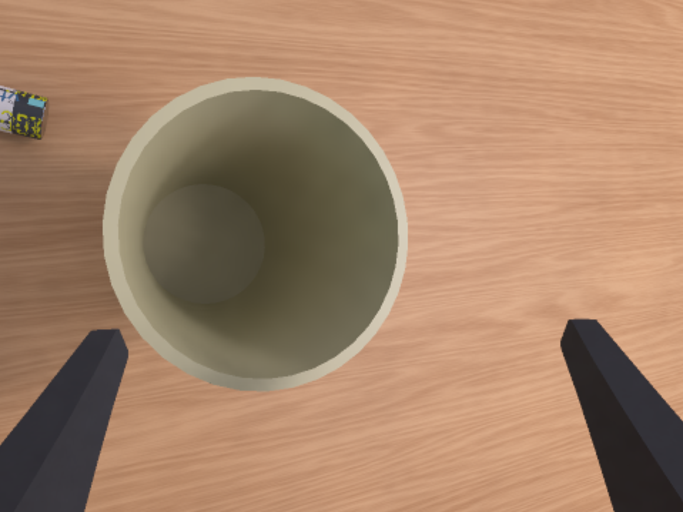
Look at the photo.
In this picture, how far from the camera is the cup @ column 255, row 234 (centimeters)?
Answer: about 21.8 centimeters
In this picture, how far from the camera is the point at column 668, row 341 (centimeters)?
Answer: about 32.8 centimeters
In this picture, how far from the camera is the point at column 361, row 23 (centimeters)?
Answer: about 24.2 centimeters
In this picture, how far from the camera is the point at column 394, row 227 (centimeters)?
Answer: about 14.5 centimeters
